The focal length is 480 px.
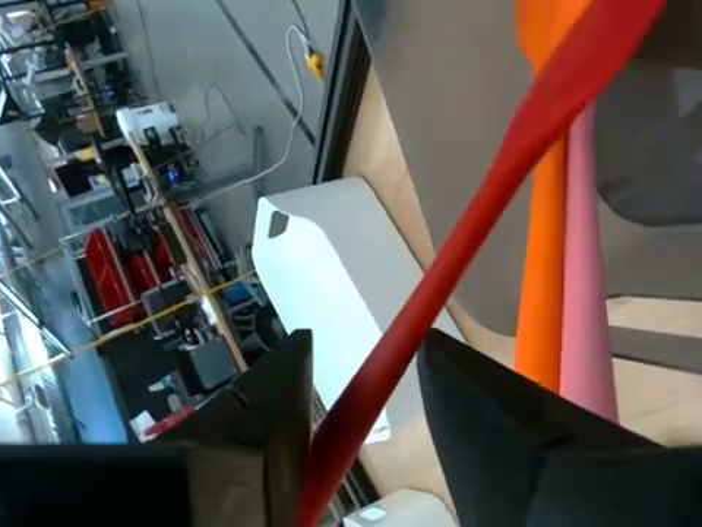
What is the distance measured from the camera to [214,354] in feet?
7.461

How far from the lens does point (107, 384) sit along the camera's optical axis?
4.109 meters

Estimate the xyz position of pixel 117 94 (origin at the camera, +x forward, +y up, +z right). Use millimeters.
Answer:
(4683, 1730, -2393)

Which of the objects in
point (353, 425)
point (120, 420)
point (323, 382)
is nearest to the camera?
point (353, 425)

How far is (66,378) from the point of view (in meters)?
4.019

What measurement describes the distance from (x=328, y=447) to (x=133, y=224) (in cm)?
439.6

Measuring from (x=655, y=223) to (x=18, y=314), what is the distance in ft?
16.004

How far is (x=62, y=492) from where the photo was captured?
0.034 metres

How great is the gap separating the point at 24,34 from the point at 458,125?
18.277ft

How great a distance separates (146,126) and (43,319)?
6.583ft

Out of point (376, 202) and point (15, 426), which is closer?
point (376, 202)

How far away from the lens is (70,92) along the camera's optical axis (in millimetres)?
4486

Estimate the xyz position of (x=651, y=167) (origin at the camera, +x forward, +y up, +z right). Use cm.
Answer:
(18.7, 3.6, 11.3)

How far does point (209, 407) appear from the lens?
0.066 metres

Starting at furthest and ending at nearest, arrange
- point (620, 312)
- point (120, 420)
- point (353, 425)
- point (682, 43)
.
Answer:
1. point (120, 420)
2. point (620, 312)
3. point (682, 43)
4. point (353, 425)

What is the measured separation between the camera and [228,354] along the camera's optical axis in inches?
90.10

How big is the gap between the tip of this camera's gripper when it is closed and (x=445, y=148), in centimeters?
12.0

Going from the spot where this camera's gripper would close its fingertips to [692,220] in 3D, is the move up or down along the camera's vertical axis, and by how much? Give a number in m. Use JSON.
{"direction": "up", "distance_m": 0.035}

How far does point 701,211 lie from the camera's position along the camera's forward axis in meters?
0.178

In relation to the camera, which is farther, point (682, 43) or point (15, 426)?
point (15, 426)

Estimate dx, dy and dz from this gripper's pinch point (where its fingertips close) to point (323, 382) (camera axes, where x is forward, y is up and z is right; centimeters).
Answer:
(31.2, -8.7, -2.7)

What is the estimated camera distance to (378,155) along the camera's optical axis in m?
0.345

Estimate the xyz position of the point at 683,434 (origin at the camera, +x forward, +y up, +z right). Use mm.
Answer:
(221, -77, 149)

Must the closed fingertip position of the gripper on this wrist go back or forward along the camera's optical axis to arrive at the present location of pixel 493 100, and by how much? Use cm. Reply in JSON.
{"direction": "forward", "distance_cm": 9.1}

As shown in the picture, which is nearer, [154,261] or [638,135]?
[638,135]

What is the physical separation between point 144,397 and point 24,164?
8.293ft

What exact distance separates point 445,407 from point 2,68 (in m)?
5.635
